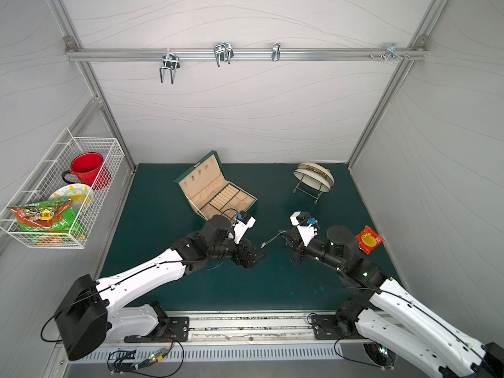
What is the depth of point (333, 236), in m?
0.56
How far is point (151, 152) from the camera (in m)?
1.19
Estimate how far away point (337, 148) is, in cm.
121.4
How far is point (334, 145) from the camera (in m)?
1.18
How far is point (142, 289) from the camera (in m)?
0.48
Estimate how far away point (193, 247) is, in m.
0.59
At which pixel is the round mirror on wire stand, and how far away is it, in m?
(315, 180), 0.945 m
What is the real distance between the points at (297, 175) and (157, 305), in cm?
77.8
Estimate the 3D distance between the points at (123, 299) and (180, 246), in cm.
16.7
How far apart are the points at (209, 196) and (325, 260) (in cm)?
56.5
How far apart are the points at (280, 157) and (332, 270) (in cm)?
73.8
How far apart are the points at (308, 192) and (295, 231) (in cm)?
44.9
